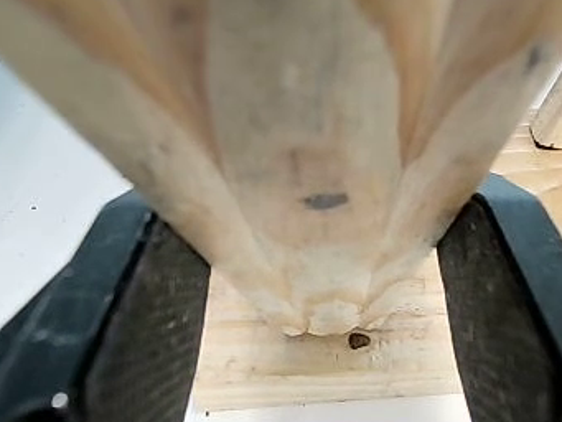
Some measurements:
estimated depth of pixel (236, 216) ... 3 inches
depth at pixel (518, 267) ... 2 inches
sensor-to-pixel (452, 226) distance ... 3 inches
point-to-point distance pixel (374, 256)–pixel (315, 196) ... 1 inch
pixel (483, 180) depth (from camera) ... 3 inches
